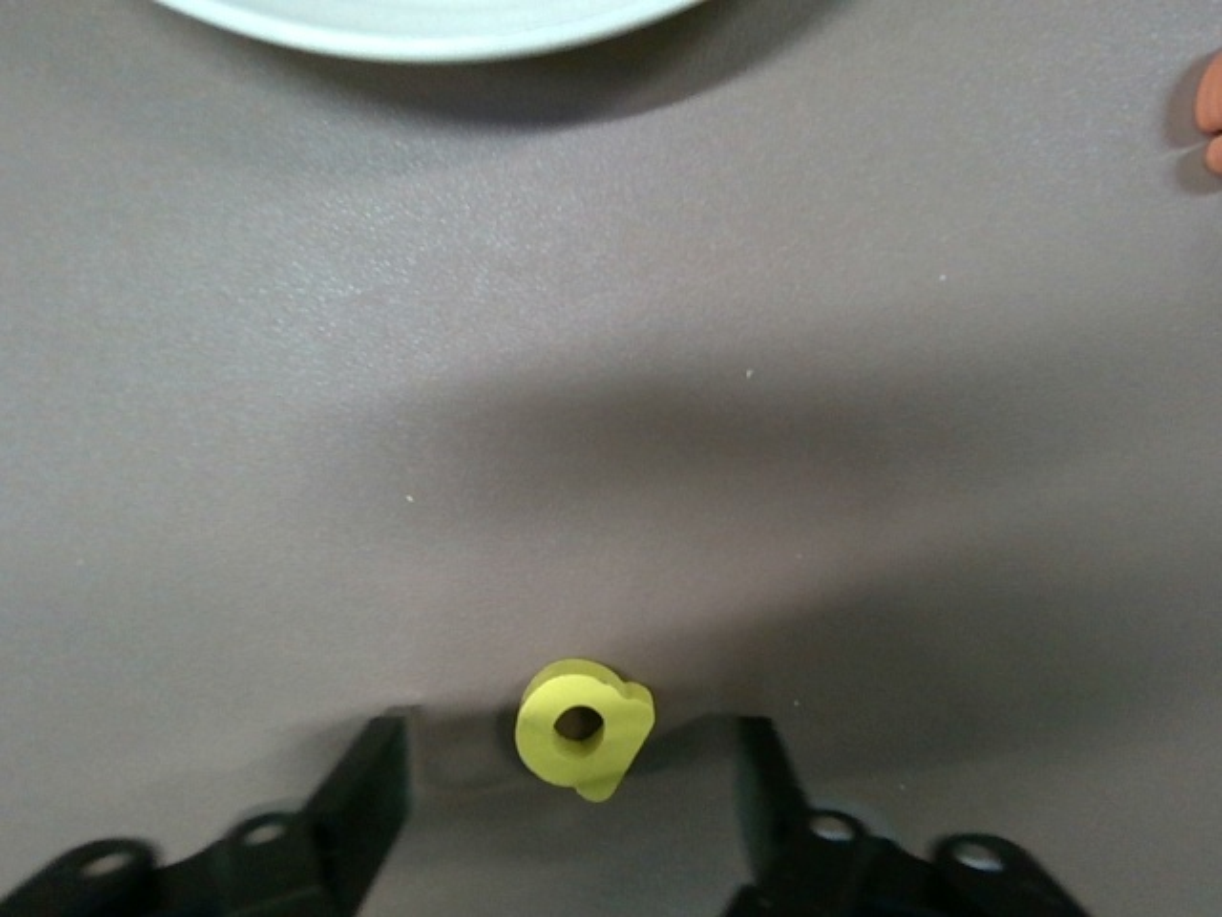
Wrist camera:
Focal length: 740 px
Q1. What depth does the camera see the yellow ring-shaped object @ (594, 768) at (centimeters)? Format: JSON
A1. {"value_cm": 15.0}

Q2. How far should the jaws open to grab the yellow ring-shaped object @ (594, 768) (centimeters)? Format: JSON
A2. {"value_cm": 2.6}

